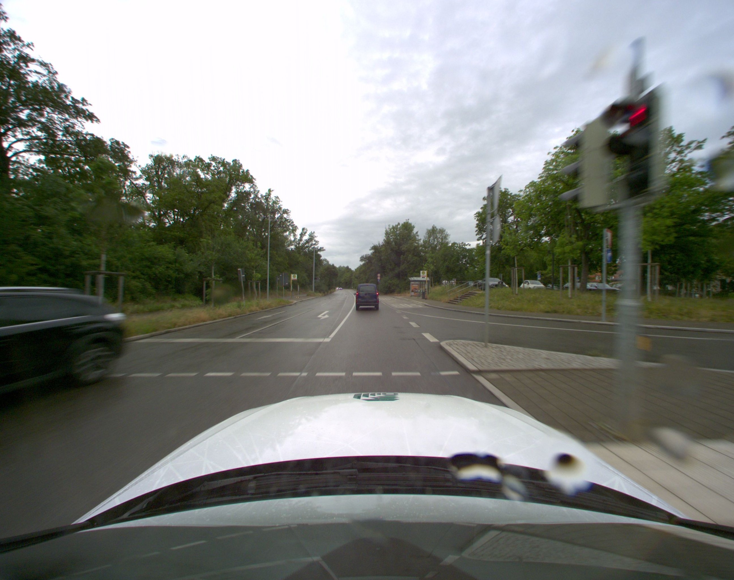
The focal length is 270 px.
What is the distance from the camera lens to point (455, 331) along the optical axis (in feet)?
30.1

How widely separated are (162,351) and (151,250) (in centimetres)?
1921

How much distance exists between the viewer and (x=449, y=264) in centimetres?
2780

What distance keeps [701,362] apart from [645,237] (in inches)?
474

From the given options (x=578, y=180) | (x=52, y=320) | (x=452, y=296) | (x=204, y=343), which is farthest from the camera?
(x=452, y=296)

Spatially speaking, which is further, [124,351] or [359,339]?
[359,339]

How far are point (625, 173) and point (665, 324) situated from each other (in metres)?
10.7

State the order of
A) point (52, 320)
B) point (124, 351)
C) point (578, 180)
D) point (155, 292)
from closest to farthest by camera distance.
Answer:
point (578, 180)
point (52, 320)
point (124, 351)
point (155, 292)

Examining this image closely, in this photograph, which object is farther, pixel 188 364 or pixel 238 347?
pixel 238 347

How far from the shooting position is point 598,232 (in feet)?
60.2

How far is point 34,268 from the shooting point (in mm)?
11455

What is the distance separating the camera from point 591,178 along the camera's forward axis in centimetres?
294

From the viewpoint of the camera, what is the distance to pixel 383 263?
191ft

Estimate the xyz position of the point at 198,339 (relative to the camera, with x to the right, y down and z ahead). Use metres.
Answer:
(-5.36, 1.55, 8.51)

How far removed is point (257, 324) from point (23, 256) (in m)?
10.6

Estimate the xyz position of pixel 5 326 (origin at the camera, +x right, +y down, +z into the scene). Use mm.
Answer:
(-5155, 523, 3858)

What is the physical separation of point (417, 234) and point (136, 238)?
5148 cm

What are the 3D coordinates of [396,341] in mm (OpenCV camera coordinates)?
(693, 1464, 7697)

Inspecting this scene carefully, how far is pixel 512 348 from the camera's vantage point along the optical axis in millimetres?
6129

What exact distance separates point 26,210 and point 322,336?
1714 cm

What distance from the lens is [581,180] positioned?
2.98 m

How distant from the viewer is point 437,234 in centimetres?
5699

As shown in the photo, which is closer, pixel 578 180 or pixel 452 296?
pixel 578 180
